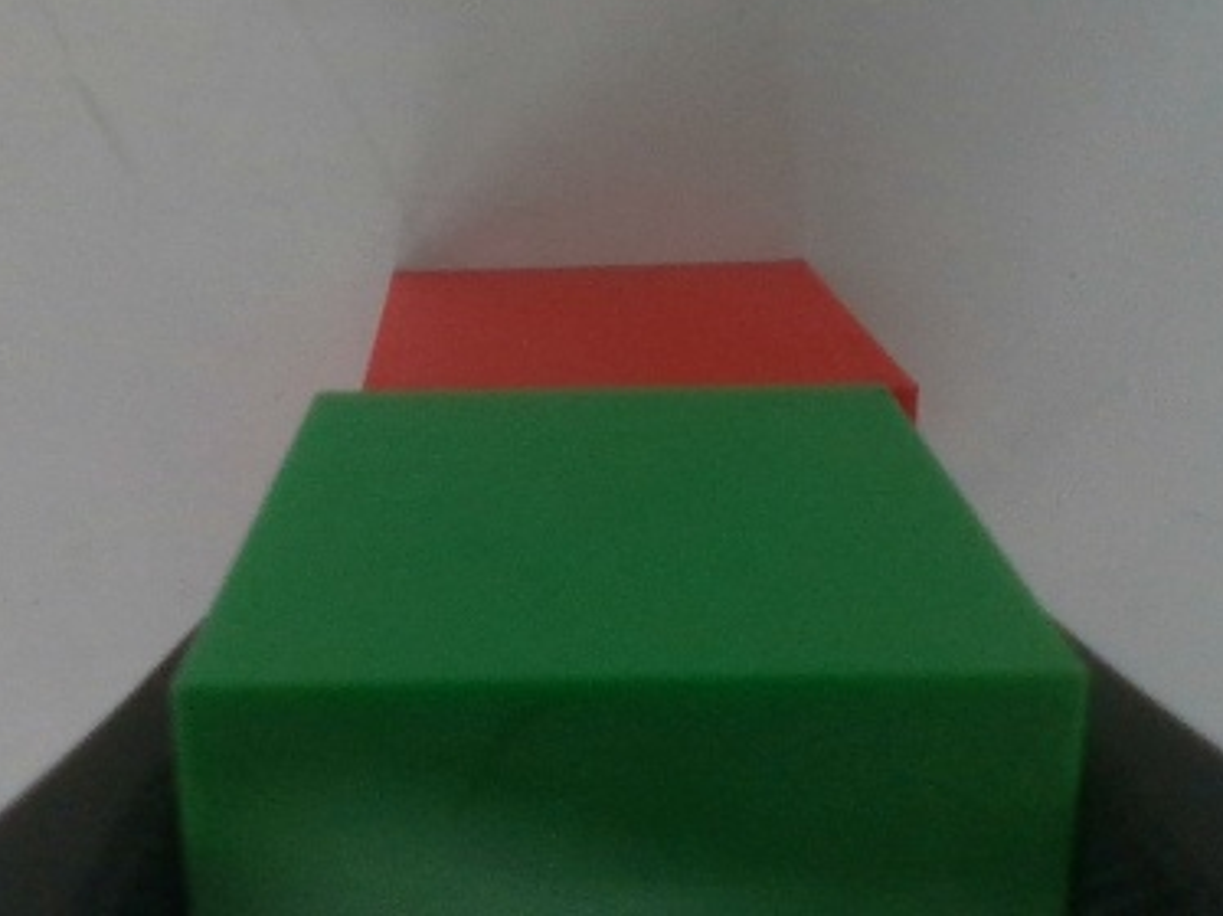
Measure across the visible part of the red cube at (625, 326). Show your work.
True span ~ 5.5 cm
Opposite edges: (384, 315), (873, 339)
Span in pixels = sqrt((873 - 384)**2 + (339 - 315)**2) = 490 px
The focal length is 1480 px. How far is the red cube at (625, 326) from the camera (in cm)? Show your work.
Distance = focal length * true span / span in pixels = 1480 * 5.5 / 490 = 16.6 cm
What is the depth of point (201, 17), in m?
0.168
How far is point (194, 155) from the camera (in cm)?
17.2
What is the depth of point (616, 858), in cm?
8.3
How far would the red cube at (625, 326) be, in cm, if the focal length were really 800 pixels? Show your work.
Distance = focal length * true span / span in pixels = 800 * 5.5 / 490 = 9.0 cm
